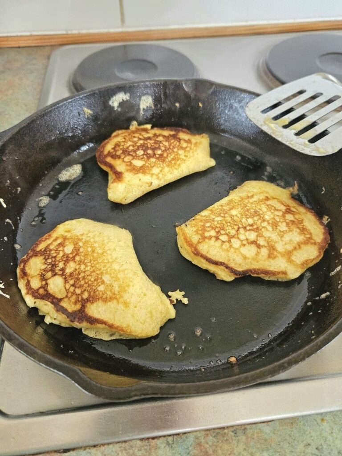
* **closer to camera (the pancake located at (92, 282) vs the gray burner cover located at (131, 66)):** The pancake.
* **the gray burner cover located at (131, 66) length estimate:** 134 millimeters.
